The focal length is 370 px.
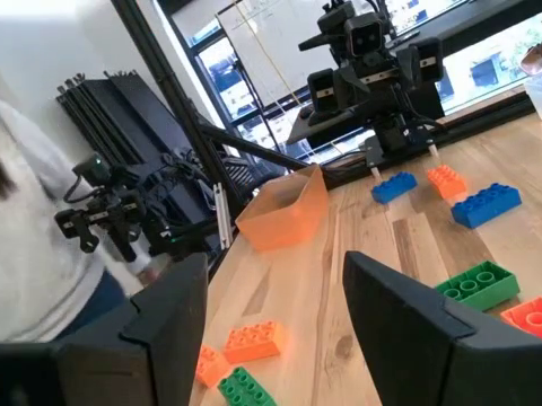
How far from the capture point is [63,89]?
2.696 meters

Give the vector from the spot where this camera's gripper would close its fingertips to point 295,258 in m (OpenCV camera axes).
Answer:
(0.034, 0.067, 0.459)

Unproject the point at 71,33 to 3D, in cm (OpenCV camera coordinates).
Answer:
(-167.4, -142.8, 294.4)

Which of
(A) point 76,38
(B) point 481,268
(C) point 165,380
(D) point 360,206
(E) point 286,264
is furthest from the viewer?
(A) point 76,38

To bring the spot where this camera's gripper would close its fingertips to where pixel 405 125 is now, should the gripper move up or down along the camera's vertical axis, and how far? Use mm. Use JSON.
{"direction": "up", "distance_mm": 165}

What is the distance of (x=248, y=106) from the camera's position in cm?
351.4

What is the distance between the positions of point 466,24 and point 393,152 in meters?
0.517

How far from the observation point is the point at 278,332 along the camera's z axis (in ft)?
1.316

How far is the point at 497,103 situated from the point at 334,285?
0.505m

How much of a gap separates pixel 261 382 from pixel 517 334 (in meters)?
0.344

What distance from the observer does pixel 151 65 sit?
0.706m

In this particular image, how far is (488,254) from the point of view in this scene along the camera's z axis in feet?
1.260

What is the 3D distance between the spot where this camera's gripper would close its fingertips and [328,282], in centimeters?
37.5

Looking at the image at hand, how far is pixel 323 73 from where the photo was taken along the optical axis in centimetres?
55.4

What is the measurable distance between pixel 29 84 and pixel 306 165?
2670mm

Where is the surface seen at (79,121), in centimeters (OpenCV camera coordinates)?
(-147.9, -63.2, 272.0)

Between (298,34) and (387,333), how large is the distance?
11.109ft

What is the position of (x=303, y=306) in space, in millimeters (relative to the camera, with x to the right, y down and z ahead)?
(38, 125, 448)

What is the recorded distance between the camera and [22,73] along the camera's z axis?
2.500 m

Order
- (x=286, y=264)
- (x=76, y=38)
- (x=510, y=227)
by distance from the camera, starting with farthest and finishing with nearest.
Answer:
(x=76, y=38) → (x=286, y=264) → (x=510, y=227)

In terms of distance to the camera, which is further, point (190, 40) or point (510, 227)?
point (190, 40)

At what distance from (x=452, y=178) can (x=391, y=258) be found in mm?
163

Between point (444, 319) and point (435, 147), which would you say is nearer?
point (444, 319)

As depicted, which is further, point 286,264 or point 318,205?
point 318,205

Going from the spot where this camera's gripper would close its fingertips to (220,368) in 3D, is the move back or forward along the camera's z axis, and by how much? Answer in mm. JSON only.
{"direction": "forward", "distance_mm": 285}

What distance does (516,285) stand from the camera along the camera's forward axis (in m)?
0.318

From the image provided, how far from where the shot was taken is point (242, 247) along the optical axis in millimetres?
706
